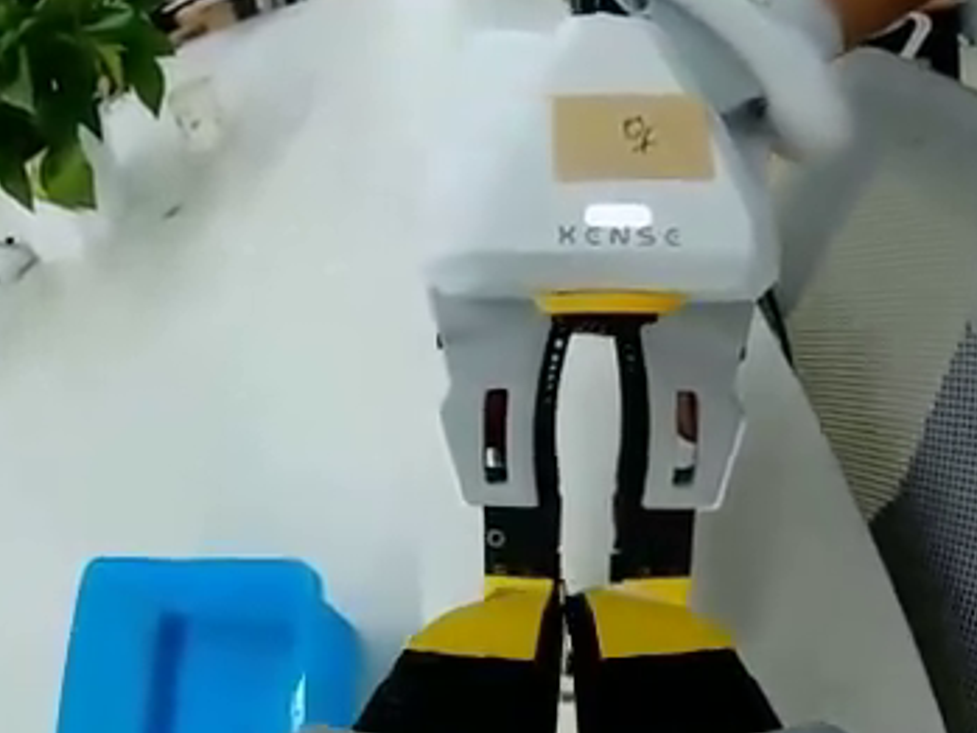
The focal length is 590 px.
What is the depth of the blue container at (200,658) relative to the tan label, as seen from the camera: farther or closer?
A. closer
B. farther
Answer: B
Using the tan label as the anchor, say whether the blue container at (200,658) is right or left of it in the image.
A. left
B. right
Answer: A
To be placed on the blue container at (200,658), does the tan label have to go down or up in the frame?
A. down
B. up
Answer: A
